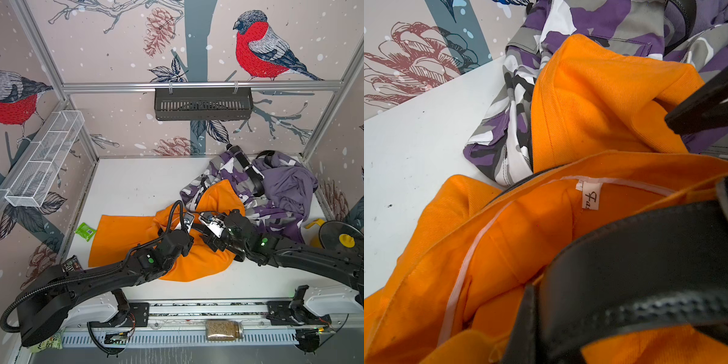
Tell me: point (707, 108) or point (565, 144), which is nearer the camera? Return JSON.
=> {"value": "point (707, 108)"}
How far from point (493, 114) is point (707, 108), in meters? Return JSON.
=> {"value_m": 0.312}
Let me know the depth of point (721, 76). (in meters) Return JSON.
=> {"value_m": 0.088}
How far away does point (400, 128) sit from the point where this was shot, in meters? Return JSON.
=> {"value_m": 0.395}
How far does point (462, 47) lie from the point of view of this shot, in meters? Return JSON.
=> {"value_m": 0.472}
